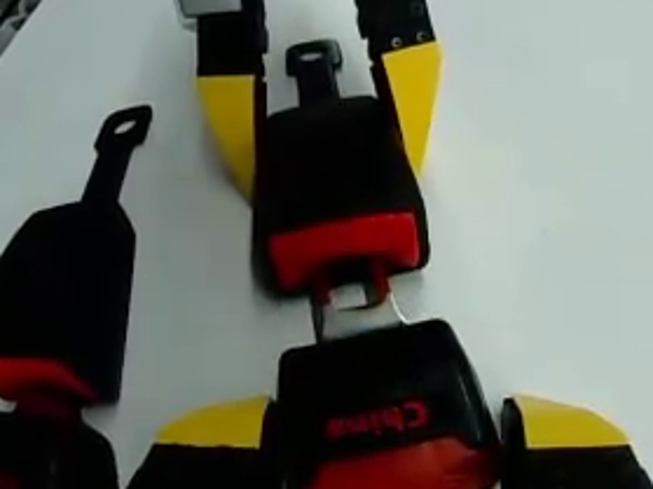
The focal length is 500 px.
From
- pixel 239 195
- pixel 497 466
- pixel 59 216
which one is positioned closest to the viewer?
pixel 497 466

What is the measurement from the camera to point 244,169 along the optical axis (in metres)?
0.177

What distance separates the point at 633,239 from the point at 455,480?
104 mm

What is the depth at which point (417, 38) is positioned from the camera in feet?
0.531

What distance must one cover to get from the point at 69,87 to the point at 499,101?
0.251m

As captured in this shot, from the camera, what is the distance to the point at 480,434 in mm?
100

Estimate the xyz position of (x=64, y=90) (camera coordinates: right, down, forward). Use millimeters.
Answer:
(-166, -91, 268)

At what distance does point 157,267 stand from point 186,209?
2.8 cm

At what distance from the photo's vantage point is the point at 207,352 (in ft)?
0.484

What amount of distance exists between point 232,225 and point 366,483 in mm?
107

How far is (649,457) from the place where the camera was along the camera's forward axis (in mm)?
103

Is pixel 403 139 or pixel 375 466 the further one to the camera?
pixel 403 139

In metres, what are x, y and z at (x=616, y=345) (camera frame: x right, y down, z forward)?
(0.084, 0.032, 0.125)

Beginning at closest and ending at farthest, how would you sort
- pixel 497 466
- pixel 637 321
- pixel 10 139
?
pixel 497 466
pixel 637 321
pixel 10 139

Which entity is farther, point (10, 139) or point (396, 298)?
point (10, 139)

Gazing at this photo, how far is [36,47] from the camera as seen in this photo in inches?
12.85

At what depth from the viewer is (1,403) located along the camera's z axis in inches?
5.60

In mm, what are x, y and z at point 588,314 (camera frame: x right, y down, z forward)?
(78, 23, 133)

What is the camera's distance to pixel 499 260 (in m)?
0.151

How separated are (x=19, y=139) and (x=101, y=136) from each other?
70 millimetres

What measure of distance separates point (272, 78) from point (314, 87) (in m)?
0.039

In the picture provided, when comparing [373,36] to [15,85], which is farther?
[15,85]

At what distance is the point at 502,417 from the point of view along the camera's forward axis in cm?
11.1
